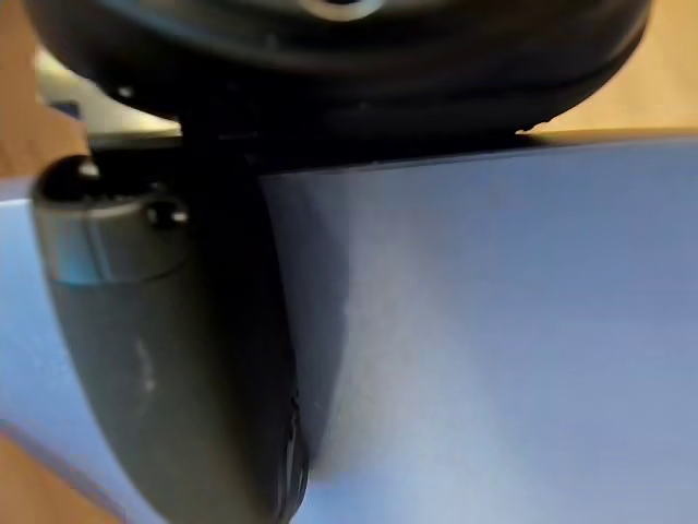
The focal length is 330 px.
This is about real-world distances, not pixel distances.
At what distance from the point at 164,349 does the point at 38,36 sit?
0.171ft

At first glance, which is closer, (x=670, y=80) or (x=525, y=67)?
(x=525, y=67)

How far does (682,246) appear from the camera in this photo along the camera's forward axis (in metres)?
0.080

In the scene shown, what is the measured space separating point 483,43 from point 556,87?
0.021 meters

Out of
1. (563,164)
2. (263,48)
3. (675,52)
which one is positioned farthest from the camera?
(675,52)

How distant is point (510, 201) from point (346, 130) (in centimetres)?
4.0

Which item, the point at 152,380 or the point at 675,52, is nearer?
the point at 152,380

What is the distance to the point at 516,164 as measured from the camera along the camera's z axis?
68mm

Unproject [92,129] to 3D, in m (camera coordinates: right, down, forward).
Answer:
(-0.041, -0.021, 0.051)

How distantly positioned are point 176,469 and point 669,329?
0.121m

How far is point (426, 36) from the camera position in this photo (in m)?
0.045

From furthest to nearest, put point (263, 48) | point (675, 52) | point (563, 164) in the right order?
point (675, 52)
point (563, 164)
point (263, 48)

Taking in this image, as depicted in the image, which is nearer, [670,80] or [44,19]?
[44,19]

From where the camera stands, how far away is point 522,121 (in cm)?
6.4

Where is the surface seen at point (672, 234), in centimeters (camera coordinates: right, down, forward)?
(7.9, -0.8, 8.0)

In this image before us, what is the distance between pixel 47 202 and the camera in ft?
0.140

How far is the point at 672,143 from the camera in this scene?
2.87 inches

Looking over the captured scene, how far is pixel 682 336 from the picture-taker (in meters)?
0.087

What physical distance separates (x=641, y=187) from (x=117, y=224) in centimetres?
10.3

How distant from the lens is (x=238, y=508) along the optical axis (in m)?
0.066

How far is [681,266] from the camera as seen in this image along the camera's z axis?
82 millimetres

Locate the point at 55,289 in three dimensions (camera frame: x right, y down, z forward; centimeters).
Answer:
(-4.3, 0.3, 4.7)

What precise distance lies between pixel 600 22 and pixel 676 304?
0.075 meters
